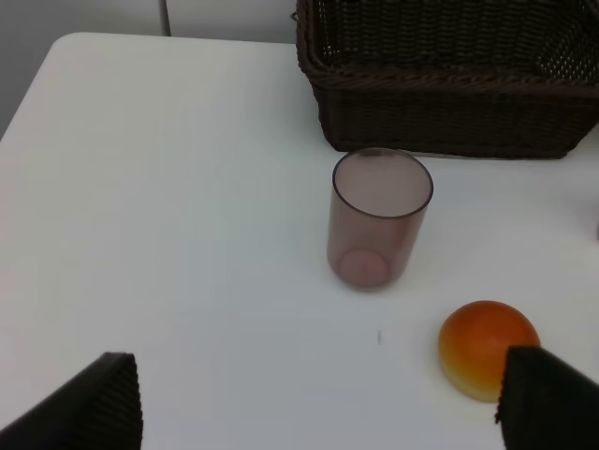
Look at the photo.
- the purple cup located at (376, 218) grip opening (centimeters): 7
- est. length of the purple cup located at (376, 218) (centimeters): 11
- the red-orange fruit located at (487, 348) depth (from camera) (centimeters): 38
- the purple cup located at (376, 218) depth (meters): 0.38
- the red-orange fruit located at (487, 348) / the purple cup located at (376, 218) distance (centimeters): 11
